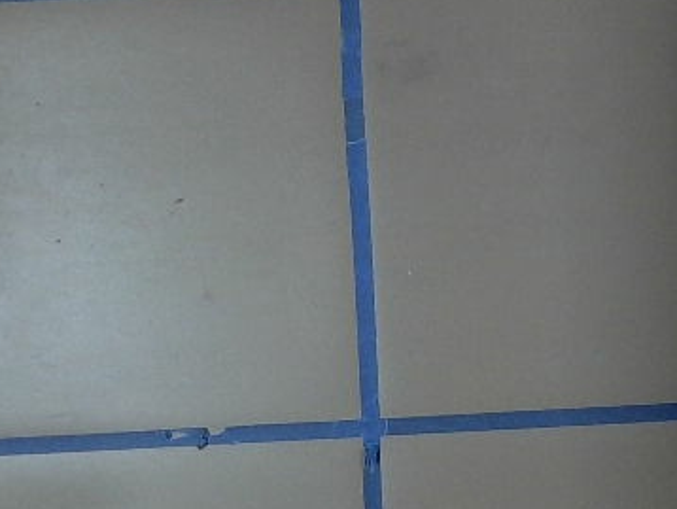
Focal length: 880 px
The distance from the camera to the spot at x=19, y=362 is 47.9 centimeters.
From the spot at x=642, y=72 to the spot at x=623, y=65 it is 1.0 centimeters.
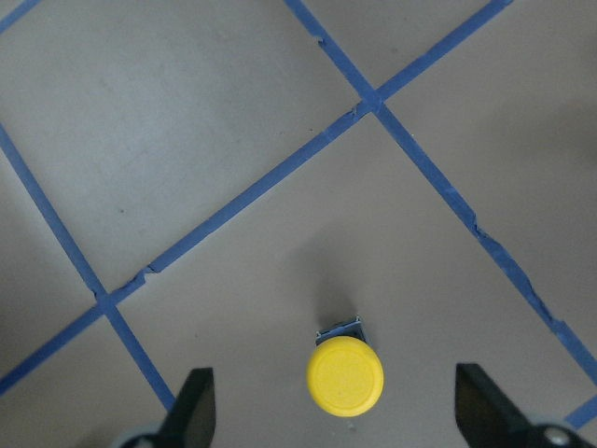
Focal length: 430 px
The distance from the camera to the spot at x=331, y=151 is 33.6 centimeters.
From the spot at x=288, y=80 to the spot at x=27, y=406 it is 35.9 centimeters.
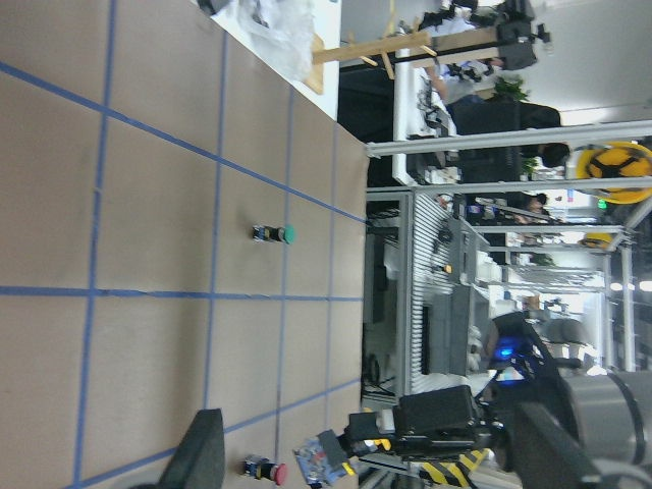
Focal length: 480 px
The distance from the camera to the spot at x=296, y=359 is 107.4 centimeters.
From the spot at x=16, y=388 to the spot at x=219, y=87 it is 54.5 centimeters.
